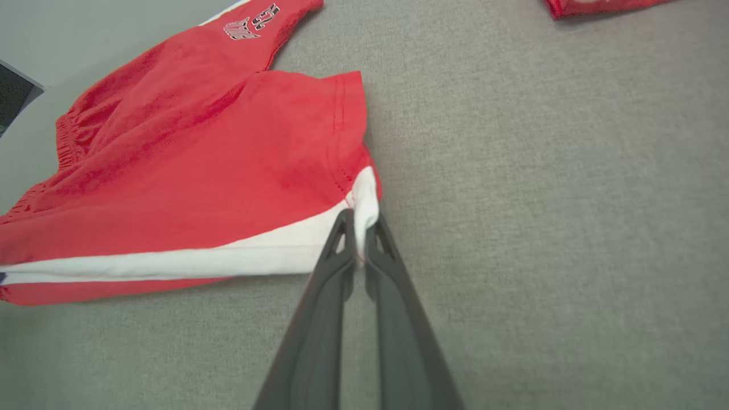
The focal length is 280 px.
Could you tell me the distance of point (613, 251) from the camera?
0.127 meters

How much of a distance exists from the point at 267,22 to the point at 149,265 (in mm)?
222

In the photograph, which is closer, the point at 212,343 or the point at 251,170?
the point at 212,343

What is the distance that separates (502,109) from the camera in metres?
0.168

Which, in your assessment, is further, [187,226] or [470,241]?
[187,226]

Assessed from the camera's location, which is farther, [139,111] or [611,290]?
[139,111]

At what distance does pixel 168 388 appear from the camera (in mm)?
165

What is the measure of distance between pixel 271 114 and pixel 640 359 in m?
0.241

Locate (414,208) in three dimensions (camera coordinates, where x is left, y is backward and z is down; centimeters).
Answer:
(-3.0, -16.1, 0.4)

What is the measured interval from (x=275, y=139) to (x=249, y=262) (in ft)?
0.276

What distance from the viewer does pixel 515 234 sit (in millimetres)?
142

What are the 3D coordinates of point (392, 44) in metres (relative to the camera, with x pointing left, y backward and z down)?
(-0.023, -0.215, -0.121)

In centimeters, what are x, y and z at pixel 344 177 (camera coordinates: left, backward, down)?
(1.0, -15.9, -1.3)

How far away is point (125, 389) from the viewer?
6.92 inches

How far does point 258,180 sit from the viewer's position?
19.5 cm

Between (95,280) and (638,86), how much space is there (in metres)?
0.368

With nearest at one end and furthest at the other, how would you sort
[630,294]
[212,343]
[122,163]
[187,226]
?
1. [630,294]
2. [212,343]
3. [187,226]
4. [122,163]

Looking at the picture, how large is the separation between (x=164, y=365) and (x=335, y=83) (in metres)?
0.218

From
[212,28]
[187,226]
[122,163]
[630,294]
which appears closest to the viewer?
[630,294]

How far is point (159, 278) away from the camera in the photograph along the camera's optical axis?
183mm

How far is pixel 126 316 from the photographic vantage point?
0.197 meters

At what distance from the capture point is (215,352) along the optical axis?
0.166 meters

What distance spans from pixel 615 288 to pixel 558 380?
0.160 feet
